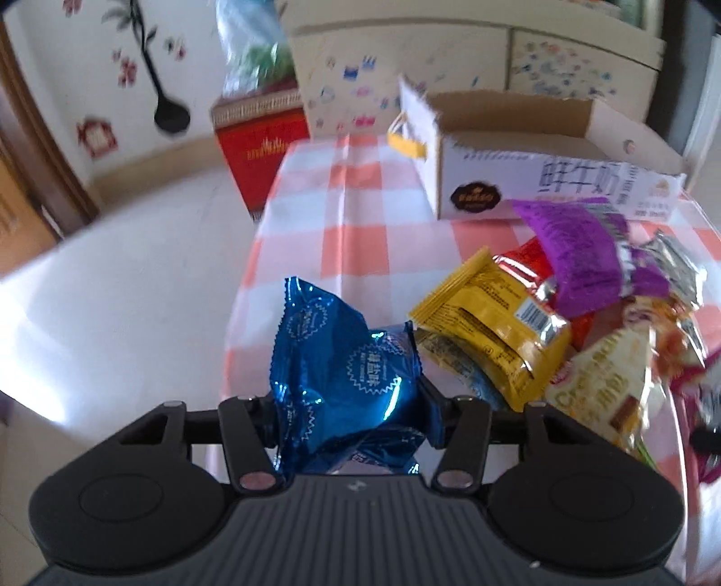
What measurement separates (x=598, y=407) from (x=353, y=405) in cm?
12.2

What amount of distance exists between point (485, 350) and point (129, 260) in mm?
919

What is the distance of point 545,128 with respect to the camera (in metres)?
0.360

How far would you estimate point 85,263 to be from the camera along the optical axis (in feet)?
2.612

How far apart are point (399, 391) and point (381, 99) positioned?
0.388 metres

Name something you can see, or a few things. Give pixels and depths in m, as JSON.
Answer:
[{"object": "red carton", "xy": [262, 153], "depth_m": 0.612}, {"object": "shiny blue snack packet", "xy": [343, 361], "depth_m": 0.115}]

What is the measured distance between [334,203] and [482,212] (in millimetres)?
134

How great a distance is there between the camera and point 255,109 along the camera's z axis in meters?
0.534

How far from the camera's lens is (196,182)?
925 millimetres

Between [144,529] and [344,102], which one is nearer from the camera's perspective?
[144,529]

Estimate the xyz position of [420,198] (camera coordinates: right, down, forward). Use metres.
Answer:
(0.059, -0.097, 0.299)

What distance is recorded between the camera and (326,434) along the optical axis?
0.330 ft

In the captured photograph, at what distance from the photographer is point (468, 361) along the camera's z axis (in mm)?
167

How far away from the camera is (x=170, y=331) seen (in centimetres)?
59.8

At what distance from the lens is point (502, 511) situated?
48 mm

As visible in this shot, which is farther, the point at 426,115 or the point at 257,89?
the point at 257,89

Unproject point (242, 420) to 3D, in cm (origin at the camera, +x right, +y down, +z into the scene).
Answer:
(-3.1, 3.2, 8.3)
